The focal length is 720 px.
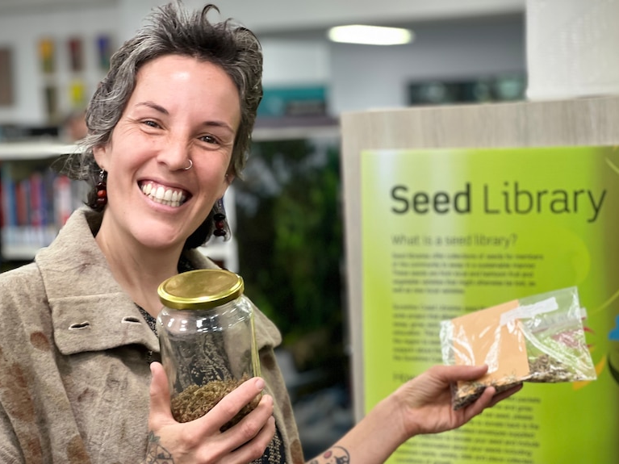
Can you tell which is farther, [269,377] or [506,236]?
[506,236]

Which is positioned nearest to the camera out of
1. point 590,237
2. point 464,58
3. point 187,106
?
point 187,106

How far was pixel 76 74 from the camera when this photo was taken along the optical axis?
752 centimetres

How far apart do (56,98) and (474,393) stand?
717 centimetres

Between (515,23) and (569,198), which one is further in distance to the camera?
(515,23)

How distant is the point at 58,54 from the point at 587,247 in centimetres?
708

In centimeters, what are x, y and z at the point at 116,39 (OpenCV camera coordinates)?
(-196, -195, 735)

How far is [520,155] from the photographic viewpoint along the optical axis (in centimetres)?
165

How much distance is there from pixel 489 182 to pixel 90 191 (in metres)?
0.90

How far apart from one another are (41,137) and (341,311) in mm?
1924

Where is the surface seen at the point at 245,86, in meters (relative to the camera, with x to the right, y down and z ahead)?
(-0.10, -0.24, 1.18)

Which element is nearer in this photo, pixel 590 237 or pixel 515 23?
pixel 590 237

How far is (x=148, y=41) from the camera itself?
3.68ft

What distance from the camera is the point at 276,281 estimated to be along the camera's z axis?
3.79 m

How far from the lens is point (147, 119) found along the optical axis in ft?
3.66

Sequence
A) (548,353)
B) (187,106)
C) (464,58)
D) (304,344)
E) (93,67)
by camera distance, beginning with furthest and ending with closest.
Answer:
(464,58), (93,67), (304,344), (548,353), (187,106)

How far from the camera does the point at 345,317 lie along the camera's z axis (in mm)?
4085

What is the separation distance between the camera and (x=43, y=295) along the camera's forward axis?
1072 mm

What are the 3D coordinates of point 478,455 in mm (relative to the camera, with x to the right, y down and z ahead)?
(401, 531, 1718)

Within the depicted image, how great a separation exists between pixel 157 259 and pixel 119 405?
0.84 ft

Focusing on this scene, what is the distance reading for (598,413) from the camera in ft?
5.32

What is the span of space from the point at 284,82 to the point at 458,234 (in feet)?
26.9

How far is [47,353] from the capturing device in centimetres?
104
